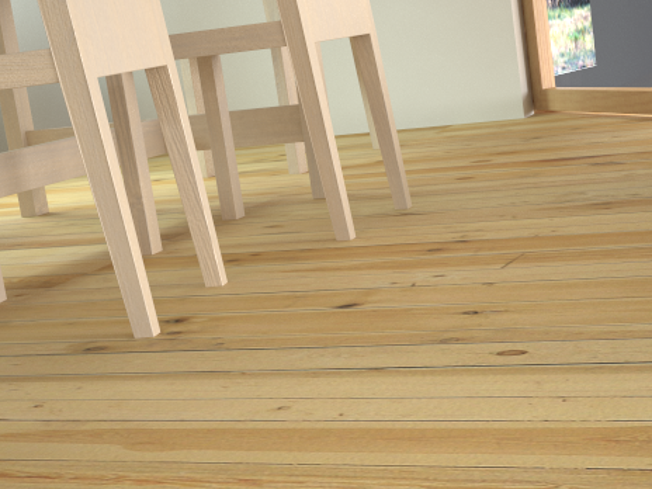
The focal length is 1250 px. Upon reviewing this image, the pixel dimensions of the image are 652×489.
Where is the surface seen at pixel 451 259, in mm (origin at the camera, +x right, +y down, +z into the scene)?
(216, 25, 2126)

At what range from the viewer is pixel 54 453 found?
141cm

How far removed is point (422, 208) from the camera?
2.70 metres

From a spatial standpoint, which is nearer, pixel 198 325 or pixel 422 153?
pixel 198 325

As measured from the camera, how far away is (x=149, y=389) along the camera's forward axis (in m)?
1.60

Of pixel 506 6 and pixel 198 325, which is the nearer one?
pixel 198 325

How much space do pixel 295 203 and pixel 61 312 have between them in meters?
1.00

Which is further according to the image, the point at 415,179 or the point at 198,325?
the point at 415,179

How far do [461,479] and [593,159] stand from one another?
81.4 inches

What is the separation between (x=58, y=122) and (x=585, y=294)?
3.45 meters

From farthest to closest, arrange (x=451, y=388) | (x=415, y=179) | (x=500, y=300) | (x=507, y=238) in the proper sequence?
(x=415, y=179) → (x=507, y=238) → (x=500, y=300) → (x=451, y=388)

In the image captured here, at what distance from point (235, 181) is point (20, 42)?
206 cm

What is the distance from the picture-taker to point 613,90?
394 cm

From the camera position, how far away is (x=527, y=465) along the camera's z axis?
1149mm

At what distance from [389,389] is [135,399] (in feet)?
1.09

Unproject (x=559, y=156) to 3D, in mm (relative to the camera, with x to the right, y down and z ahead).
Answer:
(613, -230, 3225)

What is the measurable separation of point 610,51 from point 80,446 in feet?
9.55

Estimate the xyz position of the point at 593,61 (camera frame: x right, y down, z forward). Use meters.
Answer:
(0.88, -0.60, 4.04)

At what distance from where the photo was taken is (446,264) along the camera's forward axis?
209 centimetres

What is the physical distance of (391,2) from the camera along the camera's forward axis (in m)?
4.47

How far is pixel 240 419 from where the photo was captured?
1.42 metres

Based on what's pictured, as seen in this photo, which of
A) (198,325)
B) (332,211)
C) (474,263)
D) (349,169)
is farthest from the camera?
(349,169)

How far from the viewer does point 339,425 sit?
1.35m
